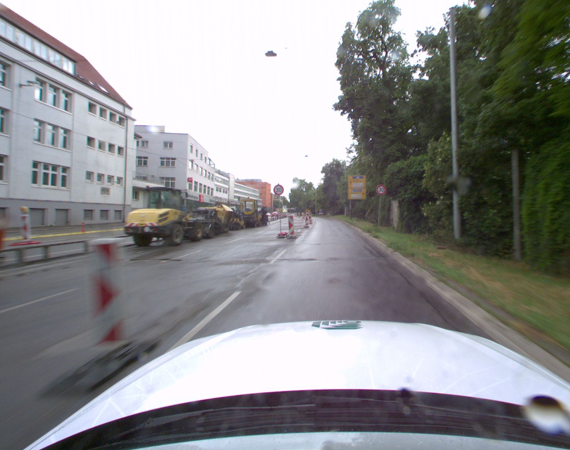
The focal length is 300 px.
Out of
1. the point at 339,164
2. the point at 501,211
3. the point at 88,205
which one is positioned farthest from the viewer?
the point at 339,164

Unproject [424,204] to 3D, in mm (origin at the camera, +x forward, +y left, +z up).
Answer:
(15554, -7702, 1087)

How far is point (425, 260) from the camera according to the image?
7.47m

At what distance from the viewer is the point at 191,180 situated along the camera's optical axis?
6373 centimetres

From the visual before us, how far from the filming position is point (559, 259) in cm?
791

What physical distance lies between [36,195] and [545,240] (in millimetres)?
37449

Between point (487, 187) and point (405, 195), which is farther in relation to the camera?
point (405, 195)

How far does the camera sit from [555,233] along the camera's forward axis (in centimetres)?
780

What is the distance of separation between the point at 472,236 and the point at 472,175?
2694 millimetres

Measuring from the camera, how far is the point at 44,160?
31211 millimetres

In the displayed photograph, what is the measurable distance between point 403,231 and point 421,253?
31.2 ft

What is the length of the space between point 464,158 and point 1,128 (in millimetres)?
36346

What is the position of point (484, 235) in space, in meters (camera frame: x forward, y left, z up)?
(12.14, -8.81, -0.47)

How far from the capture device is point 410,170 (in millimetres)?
15737

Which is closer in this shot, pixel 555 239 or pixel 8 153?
pixel 555 239

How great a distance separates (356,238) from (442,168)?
5.34 metres

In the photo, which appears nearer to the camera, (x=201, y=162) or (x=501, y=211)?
(x=501, y=211)

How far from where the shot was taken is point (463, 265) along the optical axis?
7200 mm

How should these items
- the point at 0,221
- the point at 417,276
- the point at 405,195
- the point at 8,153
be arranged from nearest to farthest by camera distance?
1. the point at 417,276
2. the point at 0,221
3. the point at 405,195
4. the point at 8,153

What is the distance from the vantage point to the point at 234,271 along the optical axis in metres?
7.91

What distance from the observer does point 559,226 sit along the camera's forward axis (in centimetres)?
773

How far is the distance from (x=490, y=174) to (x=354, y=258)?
310 inches

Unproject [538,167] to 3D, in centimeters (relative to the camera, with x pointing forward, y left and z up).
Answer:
(889, -859, 189)
